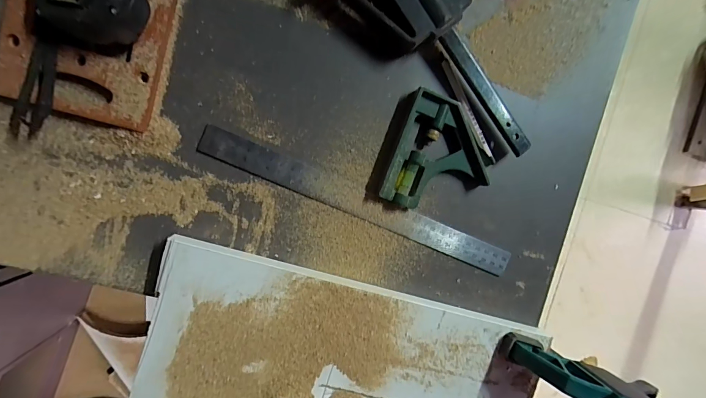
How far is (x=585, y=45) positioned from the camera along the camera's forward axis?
0.331 m

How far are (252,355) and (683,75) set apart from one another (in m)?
1.572

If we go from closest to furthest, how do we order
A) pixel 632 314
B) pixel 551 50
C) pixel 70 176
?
pixel 70 176
pixel 551 50
pixel 632 314

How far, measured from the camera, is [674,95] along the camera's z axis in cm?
114.6

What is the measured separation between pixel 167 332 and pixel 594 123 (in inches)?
17.29

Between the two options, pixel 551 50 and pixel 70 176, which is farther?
pixel 551 50

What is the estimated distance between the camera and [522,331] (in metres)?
0.324

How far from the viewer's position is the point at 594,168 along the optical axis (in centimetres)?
118.7

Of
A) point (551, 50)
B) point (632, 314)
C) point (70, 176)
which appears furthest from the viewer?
point (632, 314)

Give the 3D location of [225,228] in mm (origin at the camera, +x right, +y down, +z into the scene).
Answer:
(-112, 26, 300)

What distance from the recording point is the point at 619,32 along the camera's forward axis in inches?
13.10

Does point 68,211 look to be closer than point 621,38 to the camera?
Yes

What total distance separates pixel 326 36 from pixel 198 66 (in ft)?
0.366

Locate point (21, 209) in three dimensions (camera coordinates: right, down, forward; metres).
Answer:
(-0.269, 0.008, 0.275)

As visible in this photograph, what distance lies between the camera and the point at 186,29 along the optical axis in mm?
282

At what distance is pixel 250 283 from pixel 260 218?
0.183ft

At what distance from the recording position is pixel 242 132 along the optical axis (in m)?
0.295

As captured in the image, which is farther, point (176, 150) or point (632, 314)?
point (632, 314)

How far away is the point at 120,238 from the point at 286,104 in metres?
0.181

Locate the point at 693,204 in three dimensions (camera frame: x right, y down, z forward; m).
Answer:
(1.163, 0.020, 1.163)

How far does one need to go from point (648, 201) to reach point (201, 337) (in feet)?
4.921

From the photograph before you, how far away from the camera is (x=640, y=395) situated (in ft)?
0.946

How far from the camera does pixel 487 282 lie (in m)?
0.338
